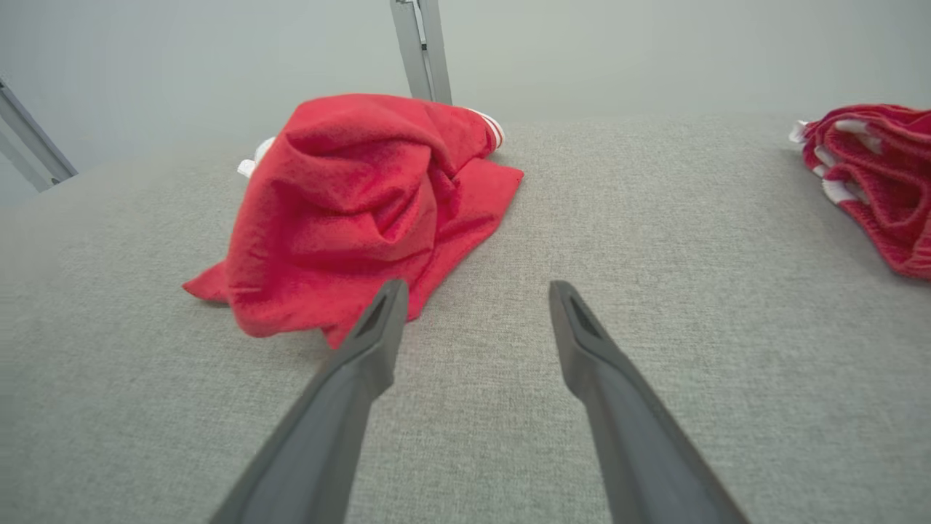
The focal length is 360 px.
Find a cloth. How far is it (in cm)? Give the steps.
Position in the image: (380, 195)
Endpoints: (264, 156), (444, 276)
Apparent size = √((444 - 264)² + (276 - 156)²) = 216 px
Actual size ≈ 10.6 cm
Distance = focal length · actual size / apparent size = 360 · 10.6 / 216 = 17.7 cm
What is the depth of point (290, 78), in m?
0.69
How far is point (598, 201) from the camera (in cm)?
24.8
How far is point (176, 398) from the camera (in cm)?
17.9
